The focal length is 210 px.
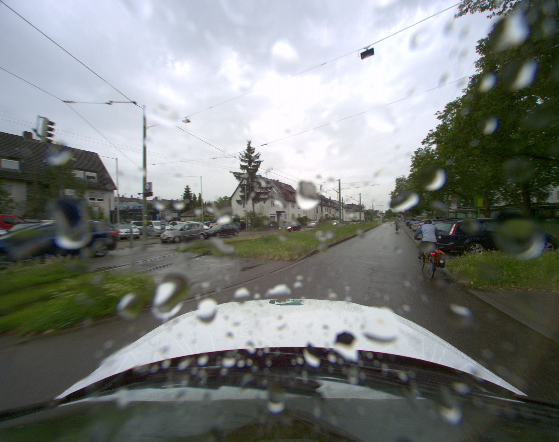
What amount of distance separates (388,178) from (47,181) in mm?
50512

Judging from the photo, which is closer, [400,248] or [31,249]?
[31,249]

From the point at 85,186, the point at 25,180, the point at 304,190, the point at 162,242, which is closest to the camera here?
the point at 162,242

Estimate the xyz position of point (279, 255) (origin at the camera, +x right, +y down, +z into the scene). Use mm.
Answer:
(-168, 1372, 8184)

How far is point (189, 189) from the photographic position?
63798 millimetres

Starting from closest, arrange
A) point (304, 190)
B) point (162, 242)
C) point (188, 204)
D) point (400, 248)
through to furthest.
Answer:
point (400, 248)
point (162, 242)
point (188, 204)
point (304, 190)

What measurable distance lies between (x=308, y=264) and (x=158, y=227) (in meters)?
20.1

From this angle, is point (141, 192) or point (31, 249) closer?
point (31, 249)

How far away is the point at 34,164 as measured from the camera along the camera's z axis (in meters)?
25.0

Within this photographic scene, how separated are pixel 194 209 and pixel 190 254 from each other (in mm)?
52592

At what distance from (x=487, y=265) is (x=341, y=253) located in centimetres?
463

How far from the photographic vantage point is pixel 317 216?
69768mm

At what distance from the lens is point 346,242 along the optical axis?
13.6 meters

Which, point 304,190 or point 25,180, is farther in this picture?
point 304,190

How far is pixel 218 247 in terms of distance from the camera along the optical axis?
11123 millimetres

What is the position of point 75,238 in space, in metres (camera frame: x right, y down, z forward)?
(-8.78, 0.79, 8.83)

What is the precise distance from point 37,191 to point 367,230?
4089 centimetres

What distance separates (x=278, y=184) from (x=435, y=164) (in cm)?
3546

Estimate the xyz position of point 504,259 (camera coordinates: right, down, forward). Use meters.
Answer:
(6.81, 1.19, 6.43)

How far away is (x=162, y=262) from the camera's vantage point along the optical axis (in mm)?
7869

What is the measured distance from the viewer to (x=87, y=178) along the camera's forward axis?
34.4 meters

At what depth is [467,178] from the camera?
1382 inches

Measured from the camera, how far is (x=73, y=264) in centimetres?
650
